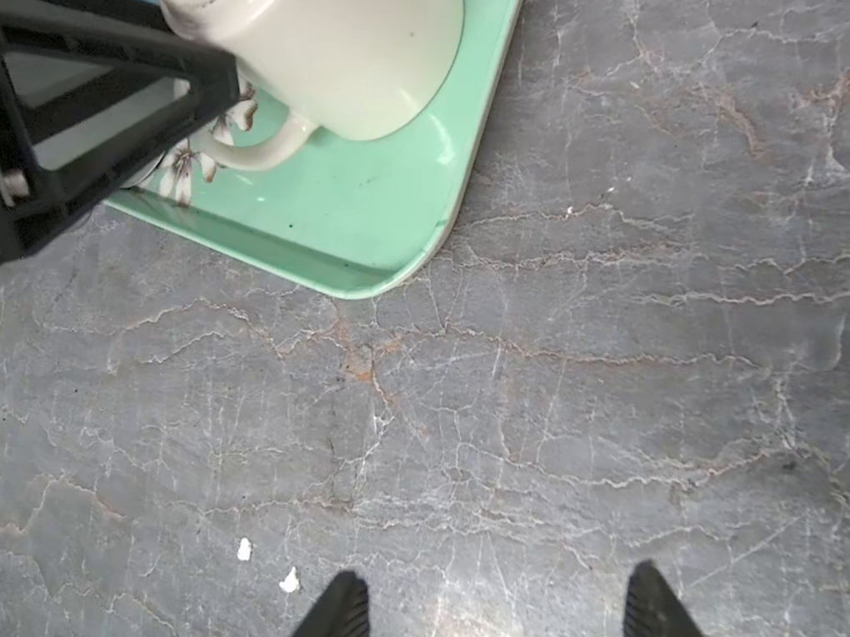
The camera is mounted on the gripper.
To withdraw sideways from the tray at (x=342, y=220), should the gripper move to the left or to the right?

right

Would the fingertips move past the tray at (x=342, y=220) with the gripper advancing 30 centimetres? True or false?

true

